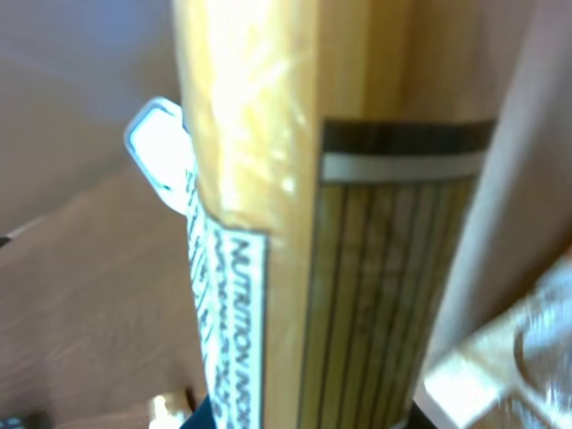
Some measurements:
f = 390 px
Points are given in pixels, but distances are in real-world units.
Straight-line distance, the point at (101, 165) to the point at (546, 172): 25.6 in.
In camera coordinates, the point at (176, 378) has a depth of 20.6 in.
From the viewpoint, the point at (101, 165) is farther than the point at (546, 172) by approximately 14.4 in.
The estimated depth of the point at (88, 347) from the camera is 25.4 in.
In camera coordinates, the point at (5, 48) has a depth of 16.4 in.
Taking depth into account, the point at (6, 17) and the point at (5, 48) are 1.7 in apart.
